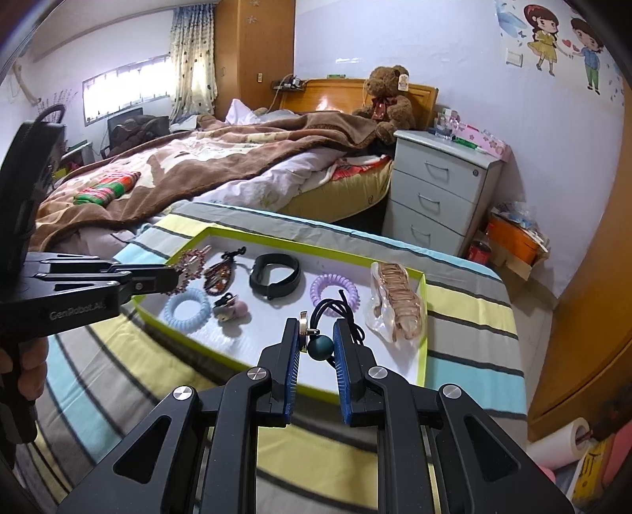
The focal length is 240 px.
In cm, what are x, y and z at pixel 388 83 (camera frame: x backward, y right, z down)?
(-86.2, 34.7, -84.9)

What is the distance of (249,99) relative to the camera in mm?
1690

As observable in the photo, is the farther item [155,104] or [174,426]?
[155,104]

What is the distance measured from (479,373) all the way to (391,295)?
12.6 cm

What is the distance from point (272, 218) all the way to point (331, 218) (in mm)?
547

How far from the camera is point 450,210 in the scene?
2.620 ft

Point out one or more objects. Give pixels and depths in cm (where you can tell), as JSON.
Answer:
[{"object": "teddy", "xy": [389, 99], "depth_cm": 91.5}, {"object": "bed", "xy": [221, 166]}, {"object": "pale blue spiral tie", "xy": [187, 308]}, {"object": "shallow tray", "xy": [420, 344], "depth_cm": 18.4}, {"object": "black band", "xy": [274, 274]}, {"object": "small charm clip", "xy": [231, 310], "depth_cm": 21.3}]

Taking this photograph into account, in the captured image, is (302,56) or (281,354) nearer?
(281,354)

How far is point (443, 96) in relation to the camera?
933 millimetres

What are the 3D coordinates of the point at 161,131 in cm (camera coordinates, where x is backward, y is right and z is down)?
(-175.4, -147.8, -129.8)

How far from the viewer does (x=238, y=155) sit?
889mm

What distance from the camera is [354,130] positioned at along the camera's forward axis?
3.218ft

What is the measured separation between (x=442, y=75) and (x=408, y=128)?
0.460 meters

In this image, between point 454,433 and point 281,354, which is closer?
point 454,433

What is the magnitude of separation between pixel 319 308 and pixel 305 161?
728 millimetres

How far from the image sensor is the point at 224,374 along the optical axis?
0.184 metres

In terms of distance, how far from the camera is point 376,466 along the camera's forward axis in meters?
0.127

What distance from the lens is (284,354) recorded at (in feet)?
0.290
